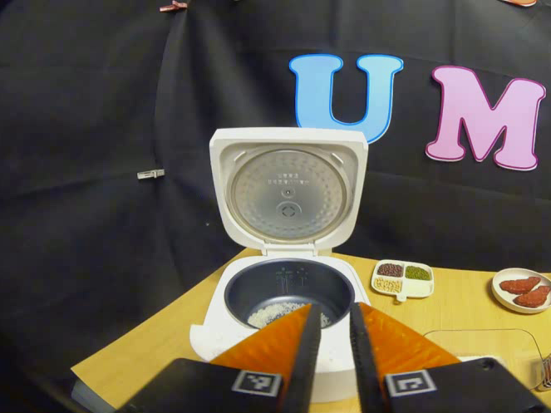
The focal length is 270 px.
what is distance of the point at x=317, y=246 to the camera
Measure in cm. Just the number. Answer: 48.3
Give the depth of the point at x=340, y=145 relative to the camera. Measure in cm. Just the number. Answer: 38.0
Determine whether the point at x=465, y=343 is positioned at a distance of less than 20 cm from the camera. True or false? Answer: false
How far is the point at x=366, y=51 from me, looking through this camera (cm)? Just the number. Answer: 58.8
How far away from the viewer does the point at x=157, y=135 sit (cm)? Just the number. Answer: 87.3
